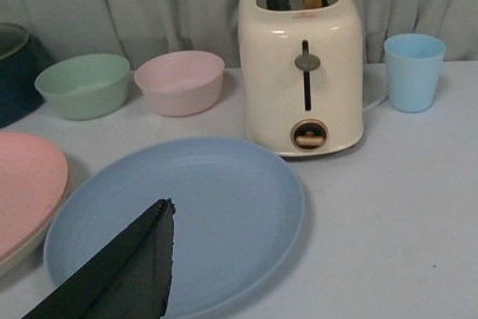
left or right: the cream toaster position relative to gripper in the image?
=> Left.
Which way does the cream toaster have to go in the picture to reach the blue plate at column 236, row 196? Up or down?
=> Down.
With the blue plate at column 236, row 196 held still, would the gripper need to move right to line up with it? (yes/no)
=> No.
